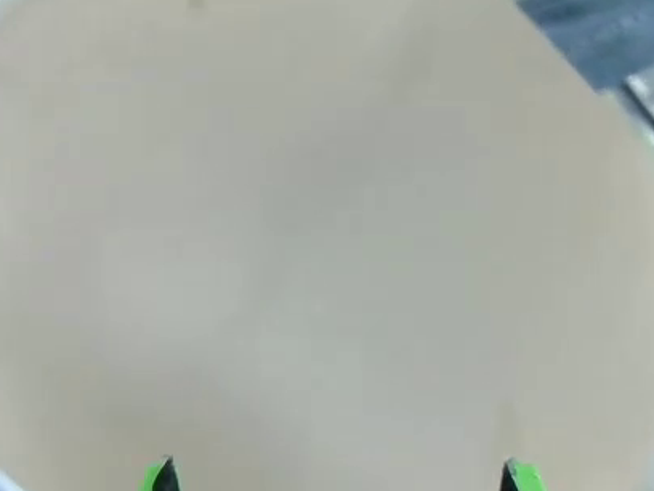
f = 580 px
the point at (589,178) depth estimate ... 0.515 metres
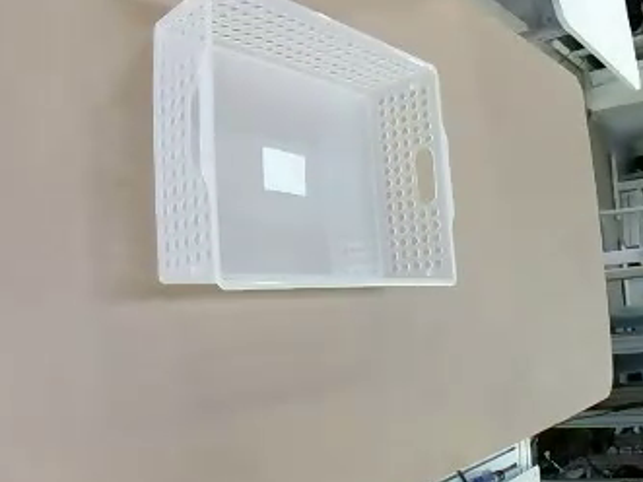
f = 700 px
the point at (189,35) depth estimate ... 0.457 metres
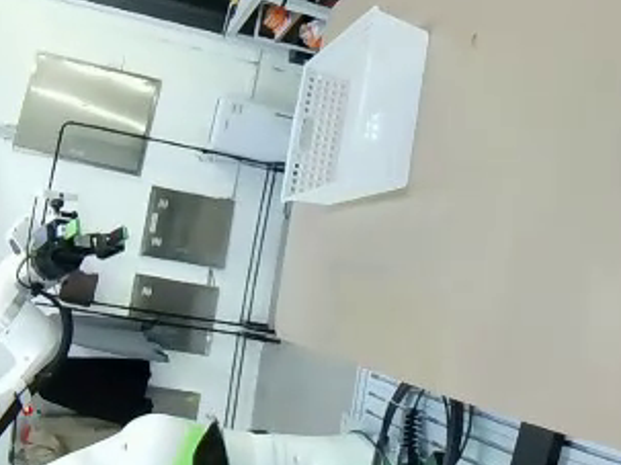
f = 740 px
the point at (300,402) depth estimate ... 3.731 metres
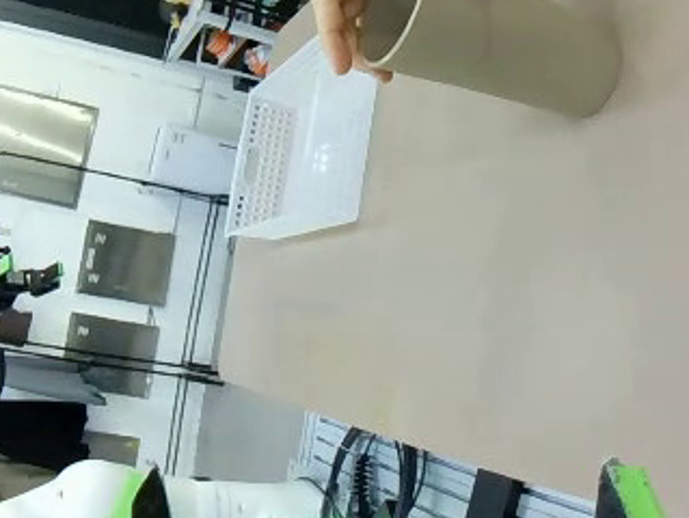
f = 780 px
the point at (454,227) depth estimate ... 0.655 metres
